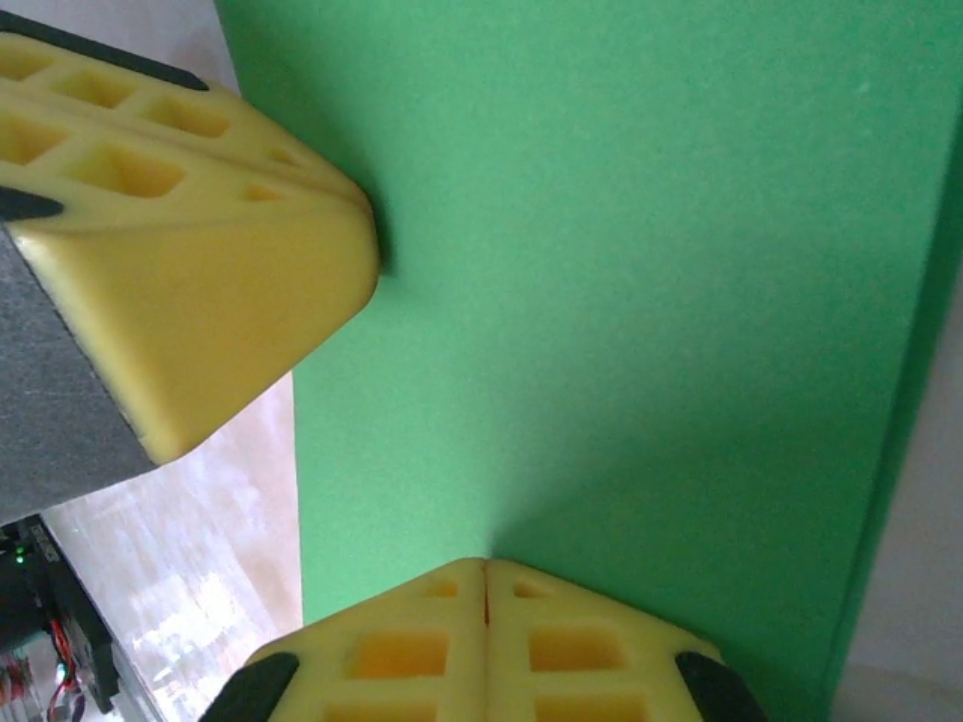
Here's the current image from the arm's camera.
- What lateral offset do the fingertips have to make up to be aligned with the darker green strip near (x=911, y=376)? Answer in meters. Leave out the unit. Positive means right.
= +0.036
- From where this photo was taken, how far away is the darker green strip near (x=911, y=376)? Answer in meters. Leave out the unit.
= 0.050
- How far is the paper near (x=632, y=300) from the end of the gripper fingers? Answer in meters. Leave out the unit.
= 0.054
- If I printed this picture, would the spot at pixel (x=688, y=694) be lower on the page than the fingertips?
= yes
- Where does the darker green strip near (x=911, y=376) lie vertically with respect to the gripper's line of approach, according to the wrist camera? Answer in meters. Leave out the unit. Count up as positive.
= +0.050
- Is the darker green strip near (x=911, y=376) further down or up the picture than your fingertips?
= up
